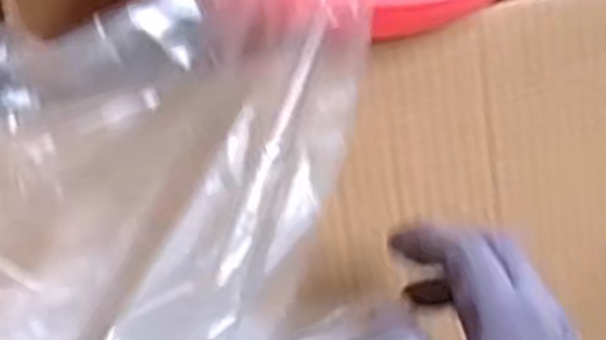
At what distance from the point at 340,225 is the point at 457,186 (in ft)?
0.217

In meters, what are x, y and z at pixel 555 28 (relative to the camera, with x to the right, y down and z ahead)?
(0.131, -0.074, 0.526)

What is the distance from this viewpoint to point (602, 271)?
0.579 m

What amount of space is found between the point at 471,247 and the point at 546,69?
5.77 inches

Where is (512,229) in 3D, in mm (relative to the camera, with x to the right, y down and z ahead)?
(115, 33, 550)

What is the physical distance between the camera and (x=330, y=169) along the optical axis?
0.391 meters

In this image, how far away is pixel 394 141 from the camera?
517 millimetres

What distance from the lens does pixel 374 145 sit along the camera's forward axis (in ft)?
1.689

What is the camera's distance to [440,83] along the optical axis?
1.686ft

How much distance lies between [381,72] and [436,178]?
6.7 centimetres

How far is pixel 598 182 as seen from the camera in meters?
0.562

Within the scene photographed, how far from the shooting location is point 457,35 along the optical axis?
1.669 ft

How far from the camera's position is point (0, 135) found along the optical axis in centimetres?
39.5

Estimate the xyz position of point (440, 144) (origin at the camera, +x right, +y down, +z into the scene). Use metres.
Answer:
(0.072, -0.013, 0.523)

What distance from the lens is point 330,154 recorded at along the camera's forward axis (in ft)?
1.280
